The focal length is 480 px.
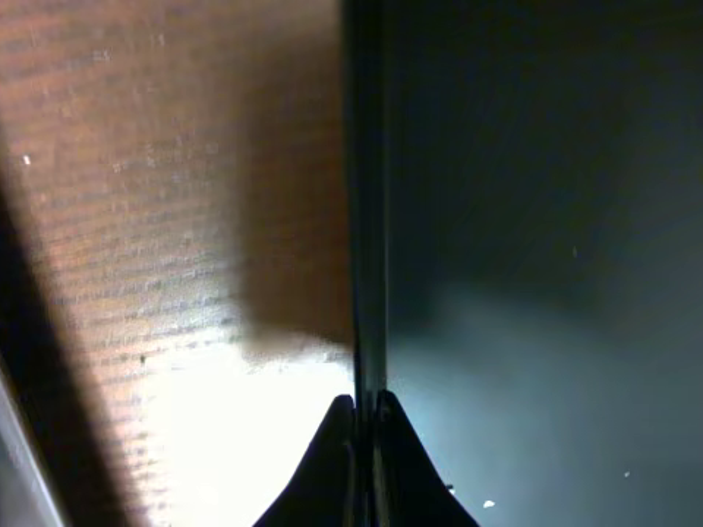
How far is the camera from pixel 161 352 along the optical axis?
111 mm

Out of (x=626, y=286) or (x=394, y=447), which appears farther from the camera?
(x=626, y=286)

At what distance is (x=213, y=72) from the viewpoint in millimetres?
99

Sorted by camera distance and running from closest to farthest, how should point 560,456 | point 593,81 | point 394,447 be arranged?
1. point 394,447
2. point 593,81
3. point 560,456

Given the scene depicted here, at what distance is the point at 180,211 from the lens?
105 millimetres

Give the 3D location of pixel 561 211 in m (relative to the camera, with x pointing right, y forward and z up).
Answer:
(0.045, 0.100, 0.011)

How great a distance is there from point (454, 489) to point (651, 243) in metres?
0.073

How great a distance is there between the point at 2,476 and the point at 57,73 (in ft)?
0.316

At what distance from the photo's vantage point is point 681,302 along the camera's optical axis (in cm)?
10.6

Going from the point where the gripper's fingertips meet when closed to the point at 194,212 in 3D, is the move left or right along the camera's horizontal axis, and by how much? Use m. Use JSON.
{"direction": "left", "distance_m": 0.035}

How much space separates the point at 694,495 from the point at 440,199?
0.330 ft

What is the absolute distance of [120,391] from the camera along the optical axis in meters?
0.113

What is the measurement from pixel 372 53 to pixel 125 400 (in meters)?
0.097

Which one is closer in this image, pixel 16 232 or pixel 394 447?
pixel 394 447

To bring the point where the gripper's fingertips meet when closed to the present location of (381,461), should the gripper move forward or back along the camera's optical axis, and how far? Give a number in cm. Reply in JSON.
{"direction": "back", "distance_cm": 2.8}

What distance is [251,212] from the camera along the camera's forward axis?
0.344ft

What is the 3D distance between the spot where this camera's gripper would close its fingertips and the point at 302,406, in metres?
0.023

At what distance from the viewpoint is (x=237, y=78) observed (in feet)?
0.324

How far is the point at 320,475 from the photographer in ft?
0.207

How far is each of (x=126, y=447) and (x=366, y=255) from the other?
0.249 ft

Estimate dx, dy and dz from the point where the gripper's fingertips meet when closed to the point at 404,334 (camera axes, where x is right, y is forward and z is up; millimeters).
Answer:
(12, 12, 18)

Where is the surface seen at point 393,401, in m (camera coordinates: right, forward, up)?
(0.008, 0.088, -0.026)

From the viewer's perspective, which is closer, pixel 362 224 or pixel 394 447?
pixel 394 447

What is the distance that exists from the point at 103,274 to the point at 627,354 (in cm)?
12.1

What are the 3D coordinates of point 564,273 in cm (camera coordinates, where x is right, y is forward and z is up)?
(4.7, 10.4, -0.2)

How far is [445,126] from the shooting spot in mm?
96

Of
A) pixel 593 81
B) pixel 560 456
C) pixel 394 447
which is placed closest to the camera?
pixel 394 447
